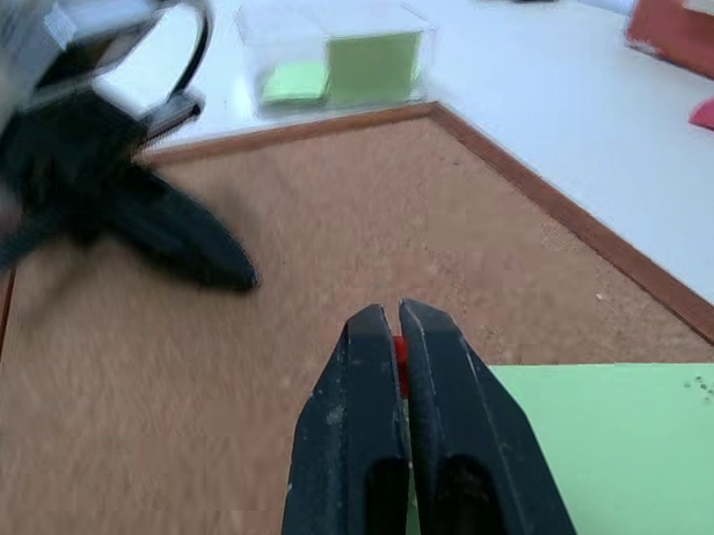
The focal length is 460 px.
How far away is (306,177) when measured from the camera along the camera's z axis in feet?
0.87

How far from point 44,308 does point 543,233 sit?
0.760 feet

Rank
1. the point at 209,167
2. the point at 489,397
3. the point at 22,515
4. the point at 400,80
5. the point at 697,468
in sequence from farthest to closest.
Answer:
1. the point at 400,80
2. the point at 209,167
3. the point at 22,515
4. the point at 697,468
5. the point at 489,397

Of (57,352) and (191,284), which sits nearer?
(57,352)

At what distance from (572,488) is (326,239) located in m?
0.15

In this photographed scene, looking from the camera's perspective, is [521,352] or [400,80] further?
[400,80]

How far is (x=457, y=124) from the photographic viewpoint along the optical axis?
1.046 ft

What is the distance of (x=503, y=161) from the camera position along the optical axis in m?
0.28

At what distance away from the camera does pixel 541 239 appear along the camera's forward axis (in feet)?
0.76

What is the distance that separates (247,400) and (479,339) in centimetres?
9.1

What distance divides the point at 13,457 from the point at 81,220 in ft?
0.31

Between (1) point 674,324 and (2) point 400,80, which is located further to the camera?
(2) point 400,80

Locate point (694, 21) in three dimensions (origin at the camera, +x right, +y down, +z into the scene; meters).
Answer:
(0.319, -0.233, 0.436)

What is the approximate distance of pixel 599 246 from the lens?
0.742 ft

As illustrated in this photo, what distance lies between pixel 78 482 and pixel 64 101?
134 millimetres

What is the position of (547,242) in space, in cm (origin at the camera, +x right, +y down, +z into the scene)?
(9.5, -1.2, 22.9)

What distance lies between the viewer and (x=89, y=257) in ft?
0.68

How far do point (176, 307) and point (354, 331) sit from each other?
130 millimetres

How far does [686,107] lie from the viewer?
389 millimetres

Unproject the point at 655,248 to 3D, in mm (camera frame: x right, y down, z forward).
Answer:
(158, -10, 244)

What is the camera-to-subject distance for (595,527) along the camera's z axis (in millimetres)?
92

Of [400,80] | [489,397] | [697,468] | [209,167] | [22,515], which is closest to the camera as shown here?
[489,397]

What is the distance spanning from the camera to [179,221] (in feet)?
0.60
